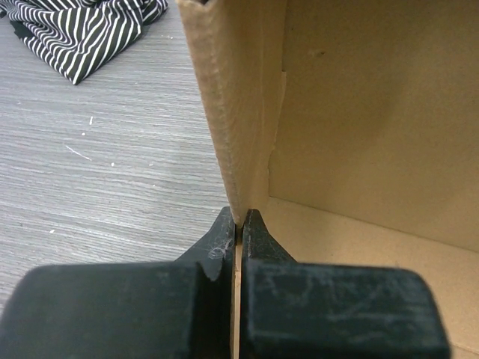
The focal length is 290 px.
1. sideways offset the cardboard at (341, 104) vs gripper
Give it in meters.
Right: 0.051m.
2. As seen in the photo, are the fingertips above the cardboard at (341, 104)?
No.
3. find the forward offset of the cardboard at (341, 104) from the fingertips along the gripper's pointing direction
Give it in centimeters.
3.6cm.
